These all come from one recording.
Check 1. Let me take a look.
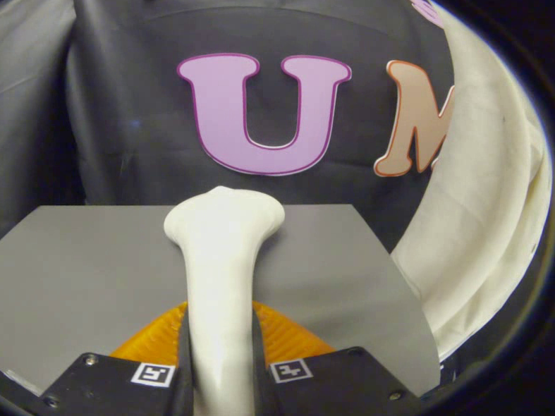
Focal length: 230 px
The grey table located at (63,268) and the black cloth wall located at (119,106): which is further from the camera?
the black cloth wall
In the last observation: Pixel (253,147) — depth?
43.8 cm
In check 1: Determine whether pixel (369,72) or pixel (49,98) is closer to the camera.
pixel (49,98)
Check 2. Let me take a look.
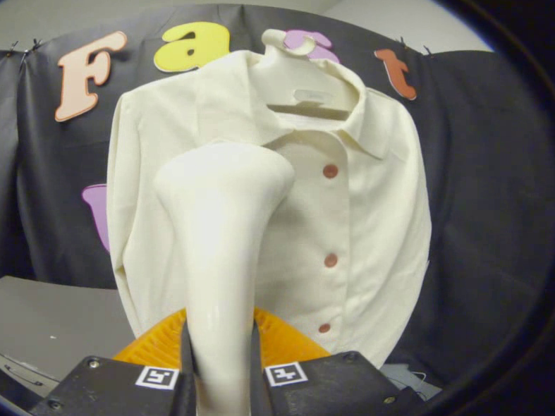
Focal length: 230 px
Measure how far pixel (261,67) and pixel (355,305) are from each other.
31.9 cm
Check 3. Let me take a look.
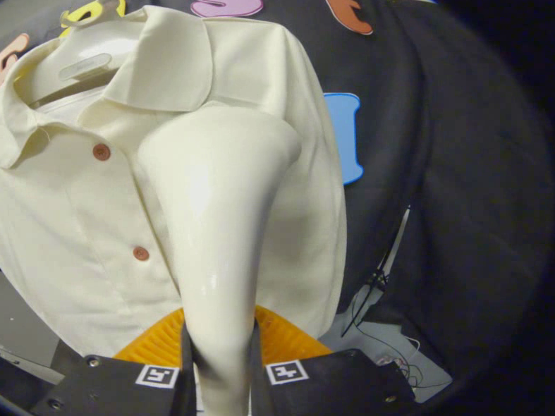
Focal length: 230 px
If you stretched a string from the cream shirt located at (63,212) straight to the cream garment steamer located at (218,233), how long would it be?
15.2 cm
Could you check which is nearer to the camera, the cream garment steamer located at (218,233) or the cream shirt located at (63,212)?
the cream garment steamer
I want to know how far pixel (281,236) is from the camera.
21.0 cm
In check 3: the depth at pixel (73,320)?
15.8 cm
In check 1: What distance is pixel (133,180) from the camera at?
44.6 cm
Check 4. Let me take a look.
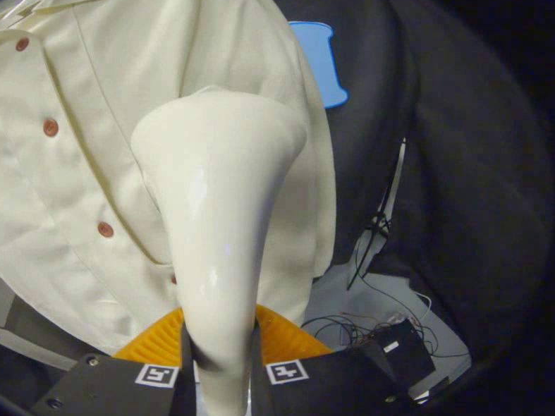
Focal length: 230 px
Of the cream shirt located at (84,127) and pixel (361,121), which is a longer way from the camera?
pixel (361,121)
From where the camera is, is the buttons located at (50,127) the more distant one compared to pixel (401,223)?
no
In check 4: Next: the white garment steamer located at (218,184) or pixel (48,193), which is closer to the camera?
the white garment steamer located at (218,184)
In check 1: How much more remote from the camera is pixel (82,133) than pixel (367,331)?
17.6 cm
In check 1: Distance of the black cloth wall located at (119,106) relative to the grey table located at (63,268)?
38.5 cm
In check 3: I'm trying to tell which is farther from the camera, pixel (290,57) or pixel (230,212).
pixel (290,57)
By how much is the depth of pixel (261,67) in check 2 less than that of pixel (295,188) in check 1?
28.4 cm
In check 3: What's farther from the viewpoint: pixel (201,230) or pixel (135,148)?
pixel (135,148)
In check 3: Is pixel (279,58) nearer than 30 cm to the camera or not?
yes
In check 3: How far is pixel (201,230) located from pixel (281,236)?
12.3 cm
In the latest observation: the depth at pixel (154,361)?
6.3 cm
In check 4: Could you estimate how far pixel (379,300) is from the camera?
118.9 cm
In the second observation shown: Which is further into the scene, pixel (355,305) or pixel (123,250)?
pixel (355,305)
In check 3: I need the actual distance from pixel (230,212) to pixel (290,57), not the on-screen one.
19.0 cm
